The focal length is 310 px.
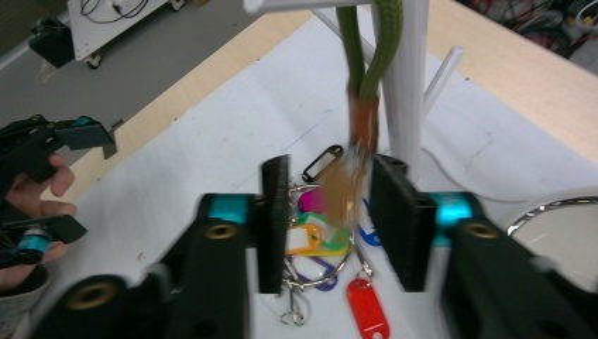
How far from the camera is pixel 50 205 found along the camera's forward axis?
295 millimetres

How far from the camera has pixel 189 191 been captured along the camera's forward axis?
333mm

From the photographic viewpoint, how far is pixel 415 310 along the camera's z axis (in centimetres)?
22.4

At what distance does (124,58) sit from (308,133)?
161.1 centimetres

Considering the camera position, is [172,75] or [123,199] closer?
[123,199]

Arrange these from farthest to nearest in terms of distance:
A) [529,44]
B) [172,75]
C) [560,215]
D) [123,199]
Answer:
[172,75]
[123,199]
[529,44]
[560,215]

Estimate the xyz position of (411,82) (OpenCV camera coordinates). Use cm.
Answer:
(5.2, -4.0, 14.2)

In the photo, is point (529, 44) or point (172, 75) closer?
point (529, 44)

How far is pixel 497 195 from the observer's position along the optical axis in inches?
9.15

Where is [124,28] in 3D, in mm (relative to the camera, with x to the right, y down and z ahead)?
(-877, -706, 1535)

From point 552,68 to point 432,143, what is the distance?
0.452 ft

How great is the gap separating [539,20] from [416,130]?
1121 millimetres

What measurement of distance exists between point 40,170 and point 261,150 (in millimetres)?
200

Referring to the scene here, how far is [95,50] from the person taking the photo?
1.54 m

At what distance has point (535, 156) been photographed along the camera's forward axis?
9.44 inches

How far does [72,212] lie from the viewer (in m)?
0.31

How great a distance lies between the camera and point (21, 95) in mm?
1718
